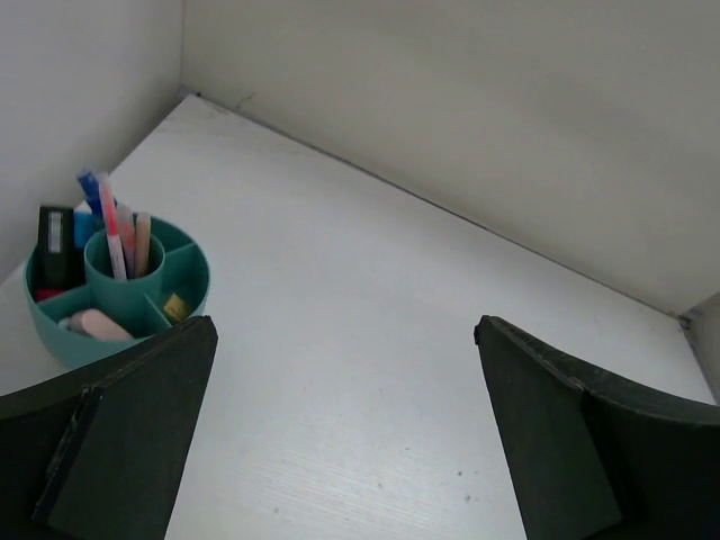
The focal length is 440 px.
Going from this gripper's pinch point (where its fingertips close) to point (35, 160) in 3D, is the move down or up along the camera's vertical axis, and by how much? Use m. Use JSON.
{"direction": "up", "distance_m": 0.142}

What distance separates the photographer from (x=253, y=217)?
0.629 metres

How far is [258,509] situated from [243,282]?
261 mm

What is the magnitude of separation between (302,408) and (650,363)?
688 mm

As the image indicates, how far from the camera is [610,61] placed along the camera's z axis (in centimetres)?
64.1

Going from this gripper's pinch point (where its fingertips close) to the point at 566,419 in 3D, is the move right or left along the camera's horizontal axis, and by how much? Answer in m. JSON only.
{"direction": "right", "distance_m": 0.046}

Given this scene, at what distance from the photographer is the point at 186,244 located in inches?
17.59

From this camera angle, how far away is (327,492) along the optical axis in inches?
17.34

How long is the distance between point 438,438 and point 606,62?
1.930 ft

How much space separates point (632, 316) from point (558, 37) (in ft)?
1.867

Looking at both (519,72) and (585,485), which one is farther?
(519,72)

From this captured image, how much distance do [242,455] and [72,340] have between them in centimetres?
18.7

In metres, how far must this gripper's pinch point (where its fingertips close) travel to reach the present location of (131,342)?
0.280

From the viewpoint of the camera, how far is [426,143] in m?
0.781

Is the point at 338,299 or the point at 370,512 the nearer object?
the point at 370,512

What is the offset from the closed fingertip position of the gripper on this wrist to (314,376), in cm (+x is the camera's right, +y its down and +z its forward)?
(-5.1, 10.0, 36.5)

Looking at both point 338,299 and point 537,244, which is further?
point 537,244

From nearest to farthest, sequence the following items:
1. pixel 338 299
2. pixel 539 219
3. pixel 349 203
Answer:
pixel 338 299
pixel 349 203
pixel 539 219

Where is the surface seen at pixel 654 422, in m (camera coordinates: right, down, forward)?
(0.040, 0.020, 0.060)

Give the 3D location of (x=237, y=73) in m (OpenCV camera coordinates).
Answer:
(-0.214, -0.346, 0.747)

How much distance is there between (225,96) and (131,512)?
80.2cm

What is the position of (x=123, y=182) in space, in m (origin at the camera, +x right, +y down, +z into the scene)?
(-0.314, -0.123, 0.572)

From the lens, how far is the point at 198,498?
391mm

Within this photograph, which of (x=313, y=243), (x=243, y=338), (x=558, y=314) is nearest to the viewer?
(x=243, y=338)

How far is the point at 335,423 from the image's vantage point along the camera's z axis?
48.9cm

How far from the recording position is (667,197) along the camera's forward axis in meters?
0.779

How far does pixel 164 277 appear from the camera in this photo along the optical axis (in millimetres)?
436
